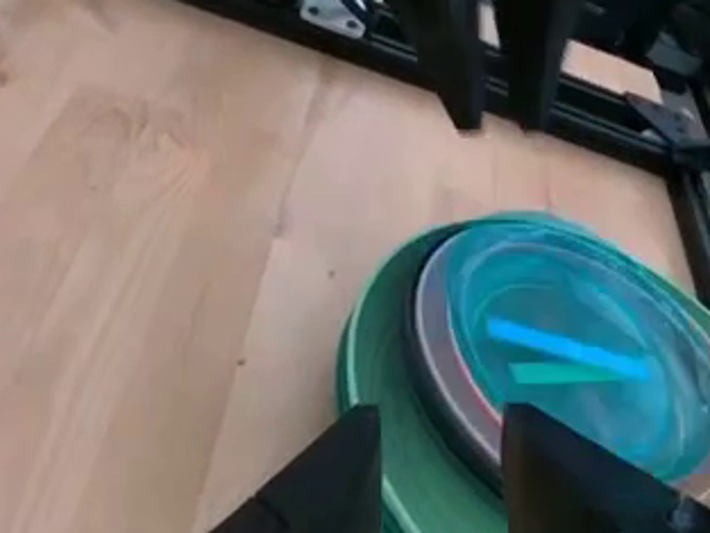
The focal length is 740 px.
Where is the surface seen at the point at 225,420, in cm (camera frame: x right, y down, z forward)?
(-6.0, 7.2, 33.9)

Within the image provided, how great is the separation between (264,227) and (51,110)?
146 millimetres

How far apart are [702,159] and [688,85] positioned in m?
2.587

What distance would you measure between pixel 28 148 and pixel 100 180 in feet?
0.144

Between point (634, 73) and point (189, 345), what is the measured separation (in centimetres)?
55.6

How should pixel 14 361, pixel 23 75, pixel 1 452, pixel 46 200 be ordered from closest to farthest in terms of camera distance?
pixel 1 452, pixel 14 361, pixel 46 200, pixel 23 75

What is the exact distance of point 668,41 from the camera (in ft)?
9.556

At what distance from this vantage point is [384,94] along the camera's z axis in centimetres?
56.9

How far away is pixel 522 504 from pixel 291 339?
29.7 centimetres

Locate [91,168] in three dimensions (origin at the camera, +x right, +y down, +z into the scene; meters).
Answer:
(-0.149, -0.055, 0.420)

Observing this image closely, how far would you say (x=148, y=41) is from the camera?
1.703 ft

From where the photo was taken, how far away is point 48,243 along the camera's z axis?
37.5cm

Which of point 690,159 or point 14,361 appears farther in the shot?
point 690,159

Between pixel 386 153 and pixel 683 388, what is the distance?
0.829 feet

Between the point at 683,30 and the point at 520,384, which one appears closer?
the point at 520,384

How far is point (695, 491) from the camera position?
0.318 metres

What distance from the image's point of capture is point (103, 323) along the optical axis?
13.91 inches

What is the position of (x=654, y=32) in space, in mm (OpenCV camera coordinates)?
(1121, -873, 2760)

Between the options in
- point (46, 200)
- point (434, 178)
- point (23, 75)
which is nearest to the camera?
point (46, 200)

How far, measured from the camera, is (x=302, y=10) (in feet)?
1.878

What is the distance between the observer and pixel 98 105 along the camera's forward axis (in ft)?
1.503

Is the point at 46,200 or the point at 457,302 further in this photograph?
the point at 46,200

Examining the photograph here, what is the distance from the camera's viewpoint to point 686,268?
0.537 meters
